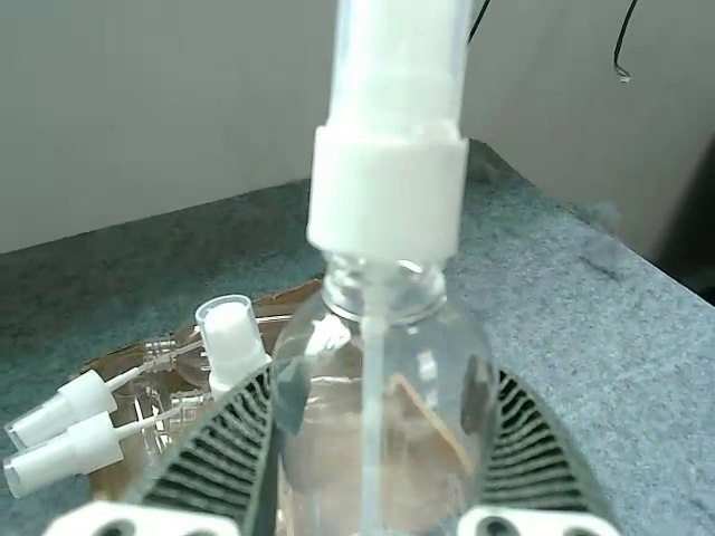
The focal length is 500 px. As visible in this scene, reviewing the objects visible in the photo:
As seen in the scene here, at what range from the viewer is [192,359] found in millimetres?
266

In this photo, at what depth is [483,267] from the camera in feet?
1.337

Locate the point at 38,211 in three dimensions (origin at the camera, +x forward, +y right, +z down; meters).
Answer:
(0.389, -0.256, -0.044)

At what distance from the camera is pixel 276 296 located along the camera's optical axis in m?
0.311

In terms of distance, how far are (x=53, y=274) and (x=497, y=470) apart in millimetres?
390

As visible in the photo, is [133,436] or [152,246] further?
[152,246]

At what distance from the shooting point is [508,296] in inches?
15.10

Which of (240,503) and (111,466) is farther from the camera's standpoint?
(111,466)

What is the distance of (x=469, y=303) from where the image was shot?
14.80 inches

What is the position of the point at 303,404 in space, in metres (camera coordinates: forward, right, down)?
(0.099, -0.013, 0.027)

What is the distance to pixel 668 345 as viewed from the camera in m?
0.355

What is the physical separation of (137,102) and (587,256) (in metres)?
0.377

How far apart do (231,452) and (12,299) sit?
0.352 meters

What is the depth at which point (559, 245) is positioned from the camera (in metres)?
0.435

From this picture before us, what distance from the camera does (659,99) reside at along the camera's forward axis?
718 mm

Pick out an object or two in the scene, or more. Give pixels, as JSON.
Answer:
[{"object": "clear bottle", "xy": [387, 380]}]

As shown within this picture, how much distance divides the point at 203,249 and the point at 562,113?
46.8 cm

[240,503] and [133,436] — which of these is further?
[133,436]
